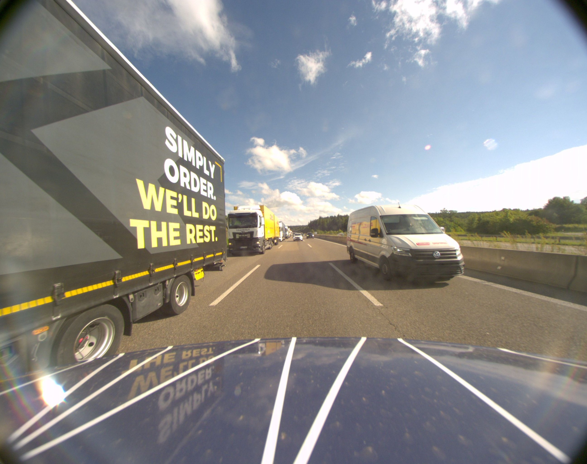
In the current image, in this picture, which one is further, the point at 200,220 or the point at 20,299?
the point at 200,220

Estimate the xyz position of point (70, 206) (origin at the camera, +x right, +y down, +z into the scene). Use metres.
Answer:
(-2.19, -0.27, 2.01)

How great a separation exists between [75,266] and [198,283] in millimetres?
3116

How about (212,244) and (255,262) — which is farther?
(255,262)

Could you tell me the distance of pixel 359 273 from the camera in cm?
826

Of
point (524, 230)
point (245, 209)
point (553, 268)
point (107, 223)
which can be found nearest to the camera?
point (107, 223)

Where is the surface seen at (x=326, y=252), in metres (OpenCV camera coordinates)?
(2.53, 1.48, 16.46)

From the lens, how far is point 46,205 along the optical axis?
1.84 meters

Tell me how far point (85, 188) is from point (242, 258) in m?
12.7

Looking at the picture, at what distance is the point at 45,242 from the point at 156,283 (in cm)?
156

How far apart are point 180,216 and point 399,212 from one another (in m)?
8.23

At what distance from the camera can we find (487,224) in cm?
4591

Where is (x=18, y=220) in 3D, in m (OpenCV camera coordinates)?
(-2.21, -0.11, 1.65)

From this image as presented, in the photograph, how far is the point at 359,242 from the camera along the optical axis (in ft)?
29.0

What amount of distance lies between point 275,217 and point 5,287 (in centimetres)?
2561

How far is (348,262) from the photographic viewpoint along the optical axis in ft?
36.1

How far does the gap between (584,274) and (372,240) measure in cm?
479

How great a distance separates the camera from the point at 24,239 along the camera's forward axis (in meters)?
1.68

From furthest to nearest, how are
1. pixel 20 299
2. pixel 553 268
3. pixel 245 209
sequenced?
1. pixel 245 209
2. pixel 553 268
3. pixel 20 299

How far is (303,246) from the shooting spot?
2562 centimetres

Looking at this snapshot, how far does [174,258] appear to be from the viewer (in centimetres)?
378

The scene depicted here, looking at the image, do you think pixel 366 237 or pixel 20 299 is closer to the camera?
pixel 20 299

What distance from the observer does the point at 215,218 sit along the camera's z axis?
18.8 feet
